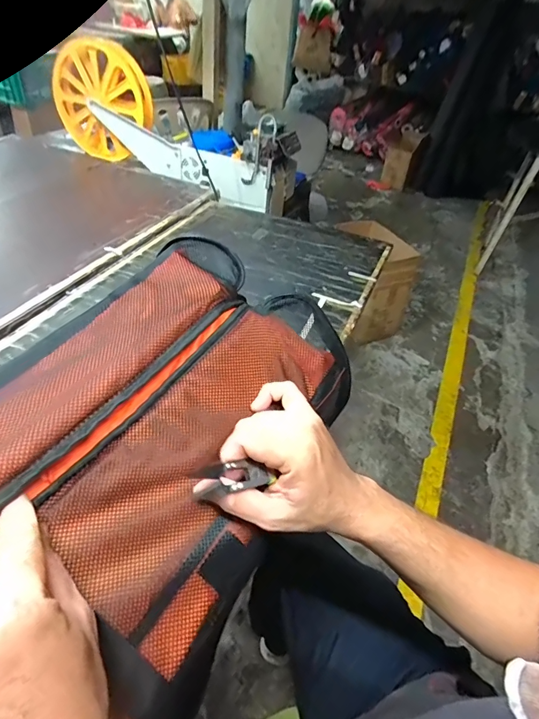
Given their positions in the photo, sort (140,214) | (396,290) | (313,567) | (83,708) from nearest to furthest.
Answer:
(83,708) < (313,567) < (140,214) < (396,290)

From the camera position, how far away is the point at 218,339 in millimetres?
375

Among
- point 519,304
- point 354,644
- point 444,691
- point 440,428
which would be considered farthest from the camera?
point 519,304

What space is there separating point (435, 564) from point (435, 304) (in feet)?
7.360

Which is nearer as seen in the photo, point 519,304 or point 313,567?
point 313,567

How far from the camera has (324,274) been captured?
105.2 cm

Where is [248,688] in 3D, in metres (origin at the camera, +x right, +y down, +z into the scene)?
(-0.052, 0.812, 1.007)

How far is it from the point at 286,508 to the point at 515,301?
2.662m

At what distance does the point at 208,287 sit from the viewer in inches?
15.36

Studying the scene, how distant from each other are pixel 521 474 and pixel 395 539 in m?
1.466

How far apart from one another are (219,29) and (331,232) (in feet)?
5.632

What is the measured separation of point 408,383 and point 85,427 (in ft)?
5.776

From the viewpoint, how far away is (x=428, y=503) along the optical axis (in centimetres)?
144.6

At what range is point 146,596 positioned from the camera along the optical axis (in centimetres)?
28.6

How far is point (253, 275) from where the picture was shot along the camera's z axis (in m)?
1.016

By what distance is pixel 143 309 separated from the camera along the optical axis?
1.254ft

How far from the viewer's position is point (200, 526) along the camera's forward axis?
12.68 inches

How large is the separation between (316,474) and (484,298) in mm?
2621

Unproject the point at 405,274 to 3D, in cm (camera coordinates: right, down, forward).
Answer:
(63.6, -39.6, 190.2)

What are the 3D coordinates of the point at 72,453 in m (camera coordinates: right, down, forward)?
(-0.141, 0.068, 0.293)

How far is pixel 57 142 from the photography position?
1675mm

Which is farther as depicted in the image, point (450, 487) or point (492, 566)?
point (450, 487)

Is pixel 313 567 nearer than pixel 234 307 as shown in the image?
No
